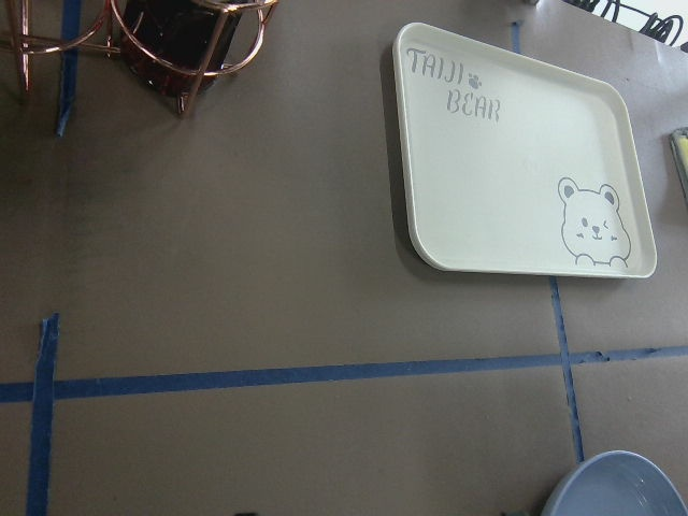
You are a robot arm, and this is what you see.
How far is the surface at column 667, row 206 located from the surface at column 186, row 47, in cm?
~55.0 cm
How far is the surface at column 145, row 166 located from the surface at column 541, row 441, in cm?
~36.8 cm
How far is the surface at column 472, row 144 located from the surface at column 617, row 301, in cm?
~21.8 cm
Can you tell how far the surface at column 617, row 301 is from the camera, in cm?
Approximately 49.7 cm.
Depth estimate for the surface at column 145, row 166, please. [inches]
That's 12.4 in.
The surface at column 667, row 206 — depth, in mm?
575 mm.
